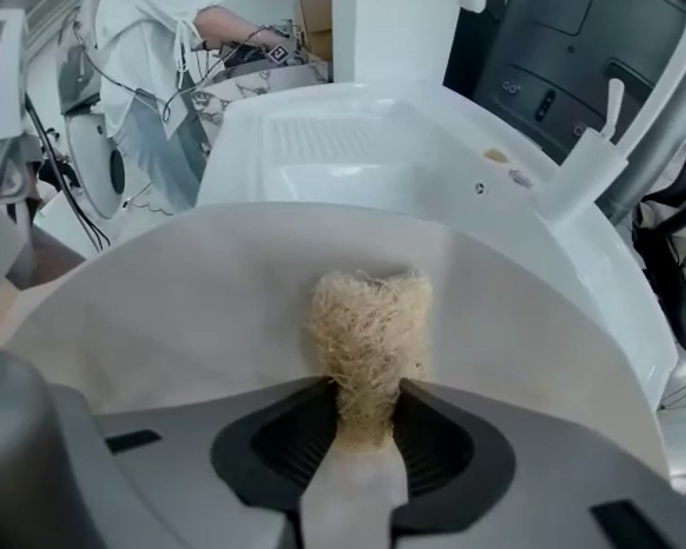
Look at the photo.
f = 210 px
Say how far point <375, 168> is from point <405, 188>. (in inches) Just the number. -> 2.3
Pick the nearer of point <540, 187> and the loofah scrubber located at <369, 325>. -> loofah scrubber located at <369, 325>
From the camera's point of view, is point <296, 414> more than 1 inch away? Return a boolean. -> True
I'm wondering how far the loofah scrubber located at <369, 325> is from point <540, 187>. (in inches) Just the number. -> 12.7
Order point <400, 91> and point <405, 188> by distance to the camera: which is closest? -> point <405, 188>
Report the depth value at point <493, 119>. (in inches) Just the number. -> 10.9
